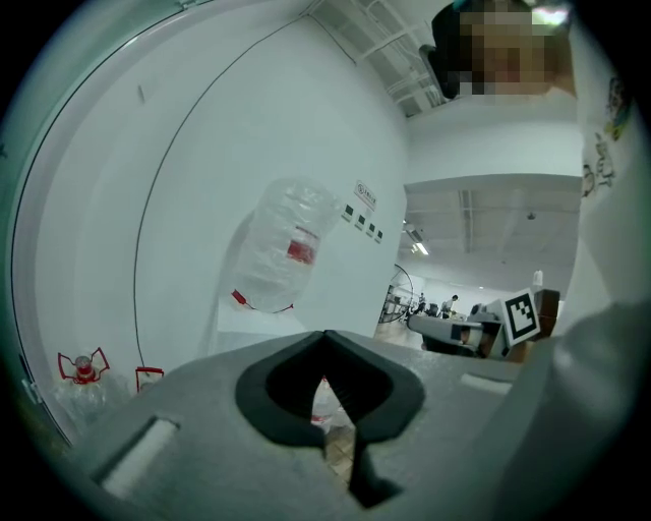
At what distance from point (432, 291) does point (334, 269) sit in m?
7.33

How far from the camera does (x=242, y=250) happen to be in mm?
451

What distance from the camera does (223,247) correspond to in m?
0.53

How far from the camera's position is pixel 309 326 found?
849 mm

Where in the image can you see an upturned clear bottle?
[285, 245]

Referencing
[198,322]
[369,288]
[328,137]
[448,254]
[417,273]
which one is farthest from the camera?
[417,273]

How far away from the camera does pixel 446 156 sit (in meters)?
1.20

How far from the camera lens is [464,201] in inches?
99.28

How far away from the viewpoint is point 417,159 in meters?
1.47

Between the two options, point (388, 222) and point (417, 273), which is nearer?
point (388, 222)

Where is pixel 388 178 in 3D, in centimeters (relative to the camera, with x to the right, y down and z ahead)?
(57.9, -72.3, 125.4)

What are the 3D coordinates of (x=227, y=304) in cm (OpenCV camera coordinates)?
(-33.1, 16.1, 46.1)

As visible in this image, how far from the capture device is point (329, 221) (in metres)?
0.53

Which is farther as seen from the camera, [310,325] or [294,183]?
[310,325]

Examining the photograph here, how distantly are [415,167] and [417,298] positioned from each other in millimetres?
6435

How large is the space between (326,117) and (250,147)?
1.811 ft

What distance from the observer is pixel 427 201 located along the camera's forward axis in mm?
3052

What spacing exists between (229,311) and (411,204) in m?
4.11
